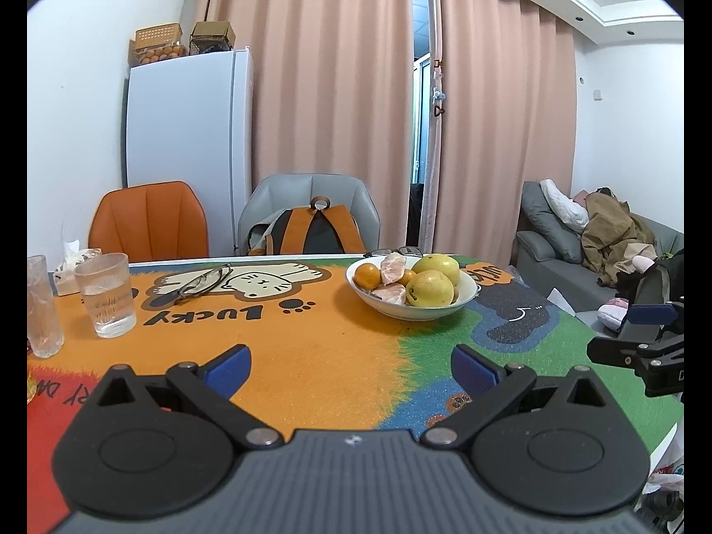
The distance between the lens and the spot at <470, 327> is forty centimetres.
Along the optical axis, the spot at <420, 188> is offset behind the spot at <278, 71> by forty-nine centimetres.
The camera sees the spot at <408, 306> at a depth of forty centimetres.
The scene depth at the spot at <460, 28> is one hundred thirty-six centimetres.
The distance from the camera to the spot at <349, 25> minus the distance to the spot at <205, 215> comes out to twenty-seven centimetres.
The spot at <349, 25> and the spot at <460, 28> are seventy-one centimetres apart.
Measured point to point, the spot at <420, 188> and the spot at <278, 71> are one hundred ten centimetres apart.
